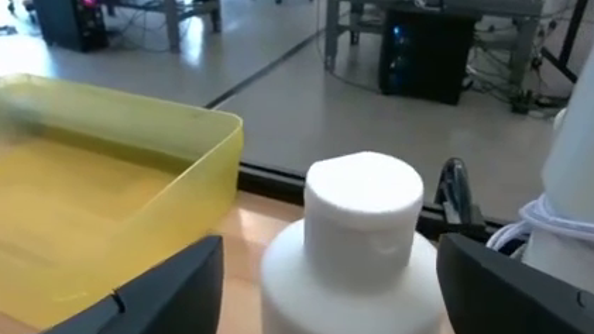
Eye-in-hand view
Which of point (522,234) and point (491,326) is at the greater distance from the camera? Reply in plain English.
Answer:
Point (522,234), it's more distant.
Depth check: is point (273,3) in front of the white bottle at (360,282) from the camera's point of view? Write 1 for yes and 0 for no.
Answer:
0
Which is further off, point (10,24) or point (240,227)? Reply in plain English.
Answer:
Point (10,24), by depth.
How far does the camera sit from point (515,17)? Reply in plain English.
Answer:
Approximately 2.44 meters.
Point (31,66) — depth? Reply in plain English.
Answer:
That's 3.00 meters.
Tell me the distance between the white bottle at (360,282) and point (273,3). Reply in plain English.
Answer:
~4.56 meters
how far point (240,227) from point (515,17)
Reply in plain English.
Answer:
approx 2.56 meters
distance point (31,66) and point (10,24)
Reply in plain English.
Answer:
1.00 meters or so.
